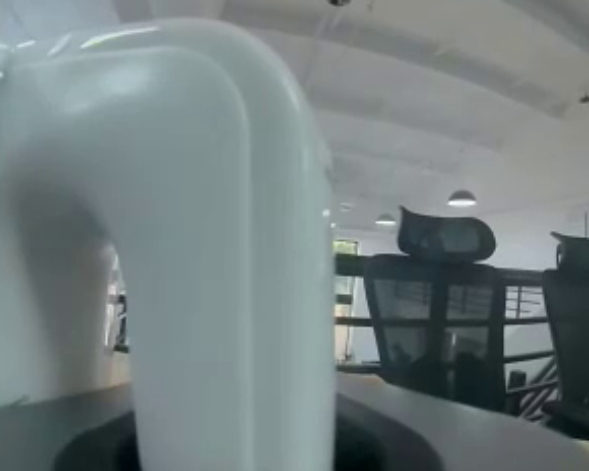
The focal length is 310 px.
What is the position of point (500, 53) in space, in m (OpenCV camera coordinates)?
(2.639, -2.202, 3.076)

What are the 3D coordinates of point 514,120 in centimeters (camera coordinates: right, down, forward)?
(374.2, -183.9, 436.0)

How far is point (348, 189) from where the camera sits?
621.6 centimetres

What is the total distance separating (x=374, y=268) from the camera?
0.83 meters

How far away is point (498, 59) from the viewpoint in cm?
319.7

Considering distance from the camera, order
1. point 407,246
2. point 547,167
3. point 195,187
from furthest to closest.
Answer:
point 547,167 > point 407,246 > point 195,187

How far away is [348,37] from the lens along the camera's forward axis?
317.7 cm

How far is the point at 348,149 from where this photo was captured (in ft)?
19.23

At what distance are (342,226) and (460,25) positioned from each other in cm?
447.6

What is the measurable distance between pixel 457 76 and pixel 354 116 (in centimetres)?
176.4

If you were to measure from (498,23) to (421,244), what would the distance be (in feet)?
11.32

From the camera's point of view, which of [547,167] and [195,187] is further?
[547,167]

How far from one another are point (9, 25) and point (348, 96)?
4999mm

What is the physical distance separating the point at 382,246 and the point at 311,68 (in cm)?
397.2

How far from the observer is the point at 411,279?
0.84m

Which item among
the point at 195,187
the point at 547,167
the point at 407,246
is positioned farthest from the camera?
the point at 547,167

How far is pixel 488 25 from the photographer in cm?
264.5

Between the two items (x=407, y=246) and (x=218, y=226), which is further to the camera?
(x=407, y=246)

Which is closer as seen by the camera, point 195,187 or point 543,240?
point 195,187

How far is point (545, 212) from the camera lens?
4.23 meters

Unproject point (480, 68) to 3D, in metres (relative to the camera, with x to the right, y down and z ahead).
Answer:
(2.552, -2.190, 3.449)

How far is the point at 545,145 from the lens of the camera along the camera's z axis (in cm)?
416.6

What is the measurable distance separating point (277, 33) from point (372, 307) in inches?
139.83
